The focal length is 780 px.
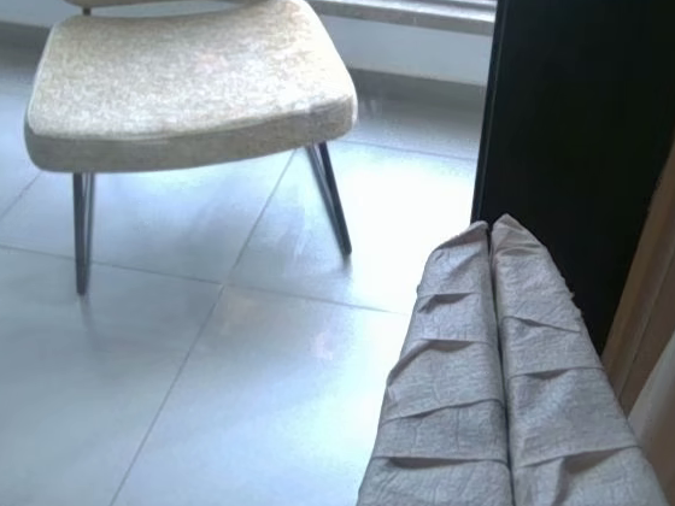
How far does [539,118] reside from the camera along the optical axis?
479mm

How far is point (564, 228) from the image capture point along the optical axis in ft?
1.71

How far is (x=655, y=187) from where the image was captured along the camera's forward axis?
479mm

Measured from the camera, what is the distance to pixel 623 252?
1.697 feet

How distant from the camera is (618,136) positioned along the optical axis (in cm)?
46.8

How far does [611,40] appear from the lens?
0.43 m
